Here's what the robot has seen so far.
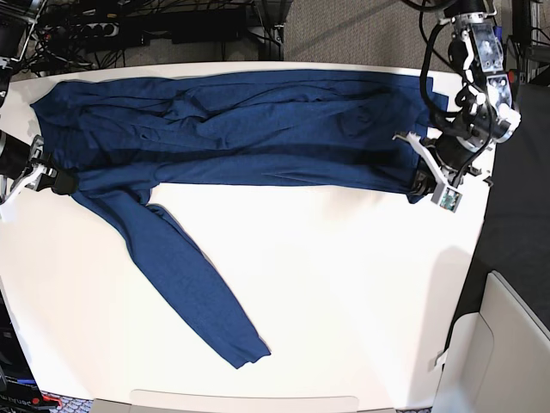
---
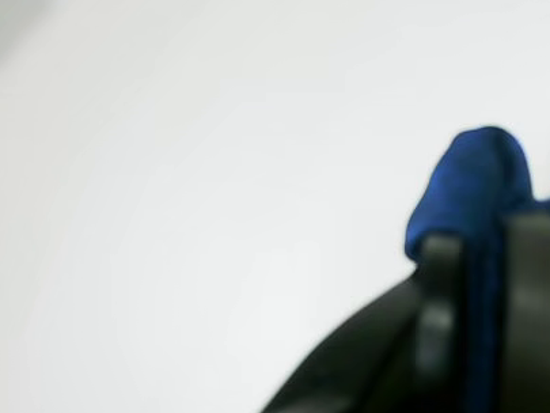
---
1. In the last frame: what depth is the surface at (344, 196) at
About 22.6 centimetres
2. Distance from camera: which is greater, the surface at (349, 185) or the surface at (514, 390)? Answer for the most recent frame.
The surface at (349, 185)
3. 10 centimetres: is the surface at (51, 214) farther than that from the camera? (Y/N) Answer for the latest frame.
Y
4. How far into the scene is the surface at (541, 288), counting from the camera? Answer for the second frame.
About 9.1 centimetres
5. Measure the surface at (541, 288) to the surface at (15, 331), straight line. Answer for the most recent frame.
About 20.6 centimetres
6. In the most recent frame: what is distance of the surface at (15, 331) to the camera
About 26.2 centimetres
